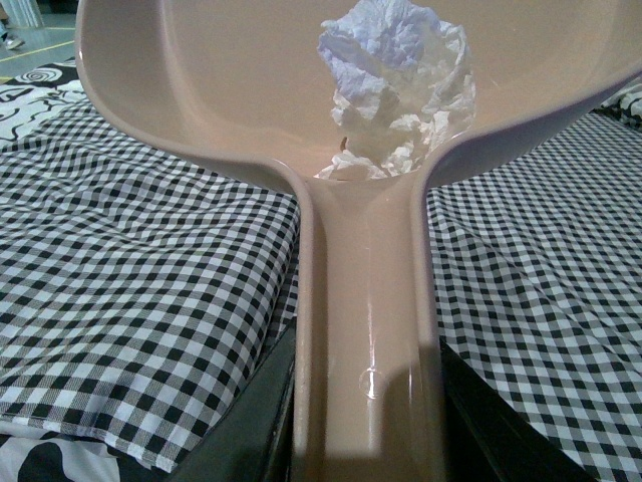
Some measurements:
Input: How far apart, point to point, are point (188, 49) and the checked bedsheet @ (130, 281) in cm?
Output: 23.5 centimeters
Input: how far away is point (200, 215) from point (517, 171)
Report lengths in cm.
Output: 61.4 centimeters
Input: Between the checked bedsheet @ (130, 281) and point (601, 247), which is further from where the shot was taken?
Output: point (601, 247)
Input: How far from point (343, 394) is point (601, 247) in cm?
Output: 62.6 centimeters
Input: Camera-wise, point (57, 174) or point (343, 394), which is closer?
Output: point (343, 394)
